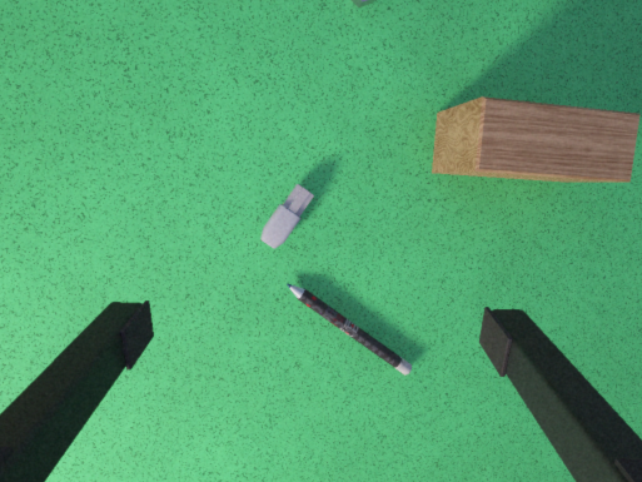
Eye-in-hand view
Any idea how far the pen at pixel (351, 329) is from the block at pixel (535, 142) (m)? Leave out the unit. 0.147
How far are the plug at pixel (285, 217) and pixel (159, 258) from each other (m)? Leave out the unit. 0.077
Report the depth value at the pen at pixel (351, 329). Answer in m. Leave out the unit. 0.254
